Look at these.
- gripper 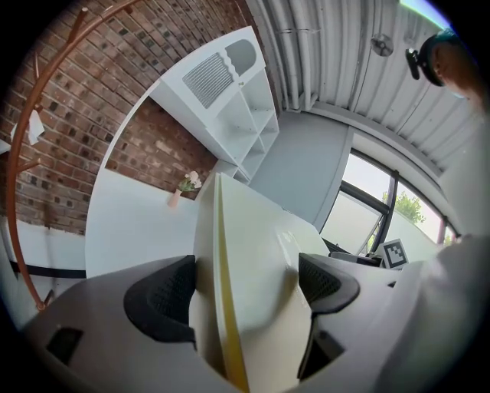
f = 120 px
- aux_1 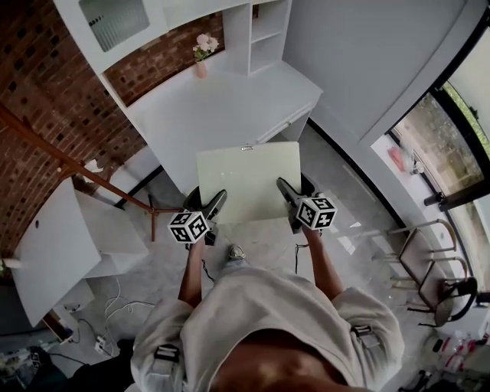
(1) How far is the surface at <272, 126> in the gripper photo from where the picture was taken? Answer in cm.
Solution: 111.4 centimetres
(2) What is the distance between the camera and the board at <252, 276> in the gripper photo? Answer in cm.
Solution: 8.4 centimetres
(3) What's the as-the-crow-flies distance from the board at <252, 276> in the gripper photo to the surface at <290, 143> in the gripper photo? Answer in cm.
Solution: 165.2 centimetres
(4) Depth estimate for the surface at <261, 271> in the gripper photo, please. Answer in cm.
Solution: 9.3 centimetres
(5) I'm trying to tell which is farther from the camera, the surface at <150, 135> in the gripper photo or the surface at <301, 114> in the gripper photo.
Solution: the surface at <301, 114> in the gripper photo
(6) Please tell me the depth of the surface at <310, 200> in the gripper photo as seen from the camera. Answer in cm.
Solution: 116.1 centimetres
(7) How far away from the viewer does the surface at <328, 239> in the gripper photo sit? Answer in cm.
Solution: 130.0 centimetres
